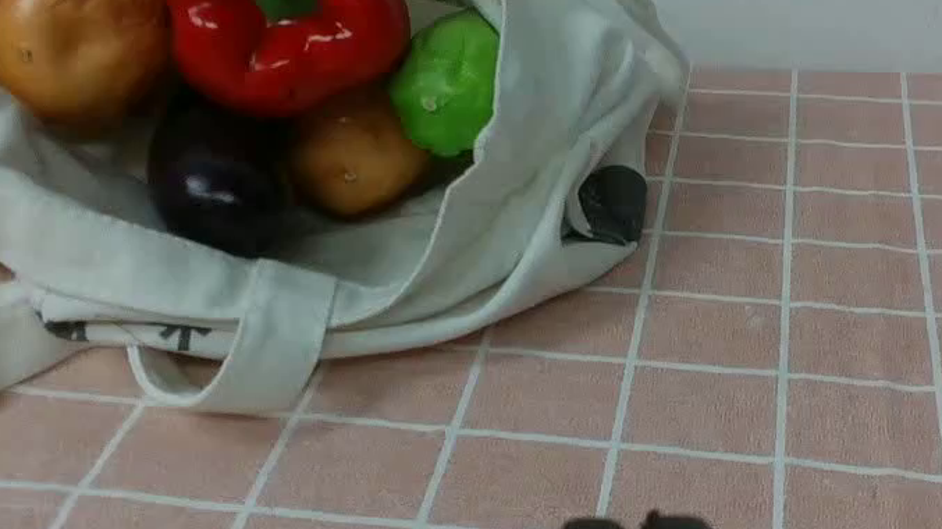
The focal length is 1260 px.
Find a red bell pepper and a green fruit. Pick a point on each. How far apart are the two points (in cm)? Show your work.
Red bell pepper: at (274, 27), depth ~ 40.6 cm
Green fruit: at (448, 82), depth ~ 42.9 cm
Difference across the image ~ 5.6 cm
Depth difference = 42.9 - 40.6 = 2.3 cm
Distance = sqrt(difference across the image**2 + depth difference**2) = sqrt(5.6**2 + 2.3**2) = 6.1 cm
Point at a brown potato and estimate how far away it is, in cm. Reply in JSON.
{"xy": [75, 17], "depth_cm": 39.0}
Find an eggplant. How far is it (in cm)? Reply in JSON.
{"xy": [216, 178], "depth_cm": 39.7}
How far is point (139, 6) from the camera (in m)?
0.399
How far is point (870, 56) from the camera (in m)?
0.591
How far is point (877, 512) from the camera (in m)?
0.356
